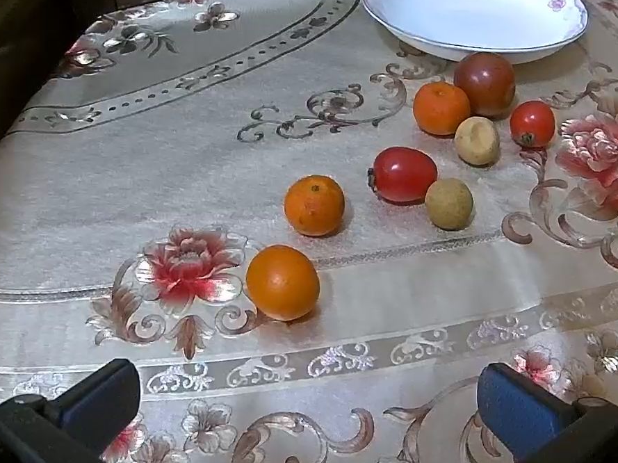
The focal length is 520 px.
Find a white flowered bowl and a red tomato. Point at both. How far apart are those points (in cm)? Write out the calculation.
White flowered bowl: at (452, 9), depth ≈ 40.6 cm
Red tomato: at (402, 172), depth ≈ 26.6 cm
Offset across the image ≈ 18.4 cm
Depth offset = 40.6 - 26.6 = 14.0 cm
Distance = √(offset across the image² + depth offset²) = √(18.4² + 14.0²) = 23.1 cm
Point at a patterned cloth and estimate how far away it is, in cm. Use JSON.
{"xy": [112, 225], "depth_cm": 28.4}
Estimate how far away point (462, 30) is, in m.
0.385
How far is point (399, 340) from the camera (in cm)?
22.8
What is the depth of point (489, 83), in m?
0.298
